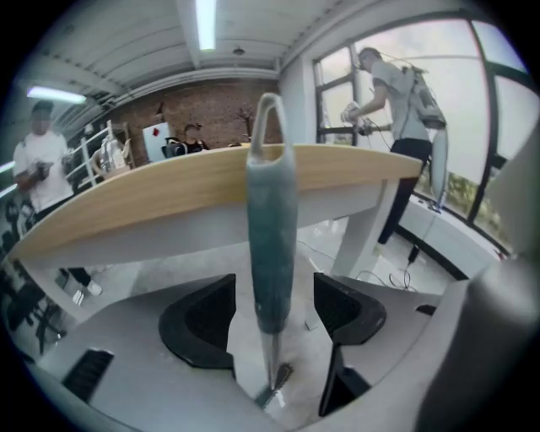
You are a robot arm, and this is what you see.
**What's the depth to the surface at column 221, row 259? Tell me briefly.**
Maybe 0.85m.

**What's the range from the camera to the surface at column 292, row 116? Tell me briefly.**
About 2.29m.

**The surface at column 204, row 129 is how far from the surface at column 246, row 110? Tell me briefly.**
Roughly 1.00m in a straight line.

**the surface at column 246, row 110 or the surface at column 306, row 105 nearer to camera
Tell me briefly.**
Pretty sure it's the surface at column 306, row 105.

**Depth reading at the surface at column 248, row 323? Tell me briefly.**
About 0.50m.

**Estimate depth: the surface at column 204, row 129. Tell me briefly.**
Approximately 2.20m.

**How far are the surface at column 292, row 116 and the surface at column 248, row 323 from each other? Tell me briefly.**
3.25m or so.

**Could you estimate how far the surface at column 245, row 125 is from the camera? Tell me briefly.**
Its depth is about 2.45m.

